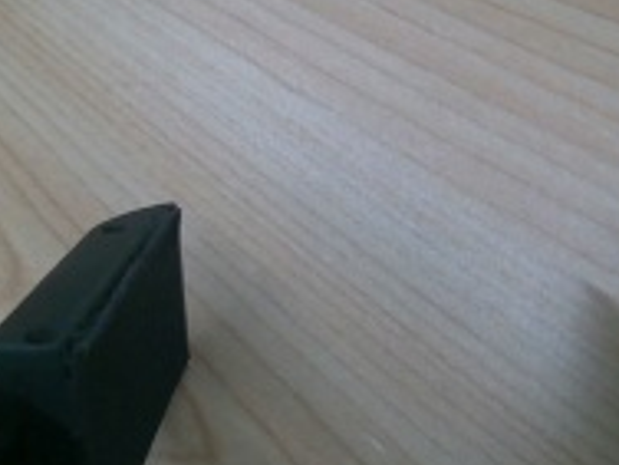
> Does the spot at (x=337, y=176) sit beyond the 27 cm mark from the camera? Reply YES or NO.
NO
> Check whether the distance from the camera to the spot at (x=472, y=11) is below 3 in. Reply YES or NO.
NO
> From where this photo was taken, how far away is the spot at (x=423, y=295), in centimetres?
10.9 cm
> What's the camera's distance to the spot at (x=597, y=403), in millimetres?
101 mm
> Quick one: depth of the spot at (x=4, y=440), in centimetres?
6.3 cm
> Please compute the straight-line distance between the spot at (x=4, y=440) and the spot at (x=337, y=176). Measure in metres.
0.069 m
